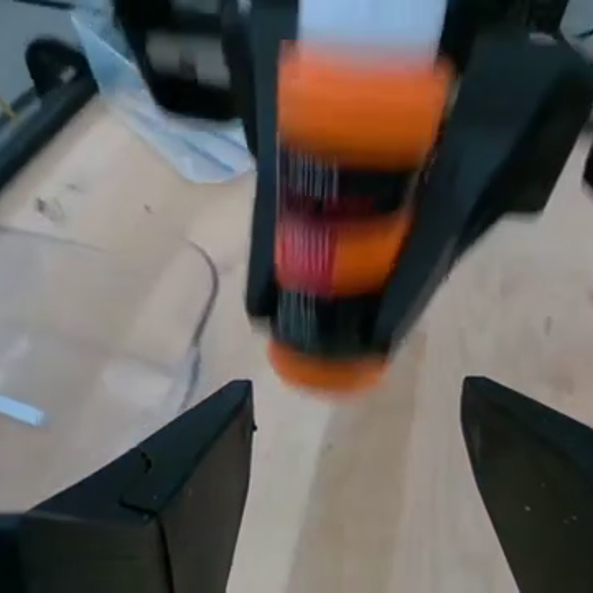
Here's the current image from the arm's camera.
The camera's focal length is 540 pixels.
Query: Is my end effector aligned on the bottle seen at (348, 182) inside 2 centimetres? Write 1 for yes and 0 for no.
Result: 0
